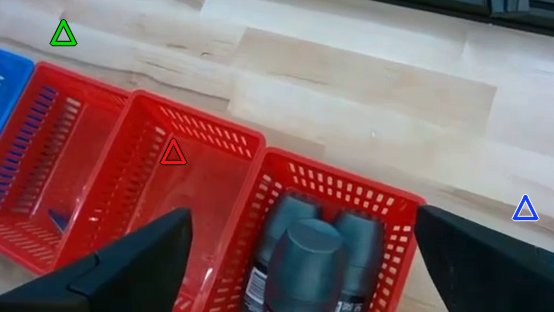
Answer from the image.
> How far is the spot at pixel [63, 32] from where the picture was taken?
373 mm
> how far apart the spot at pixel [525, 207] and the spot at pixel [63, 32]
461 mm
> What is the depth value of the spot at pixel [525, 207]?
243 mm
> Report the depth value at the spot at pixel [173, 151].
308 mm
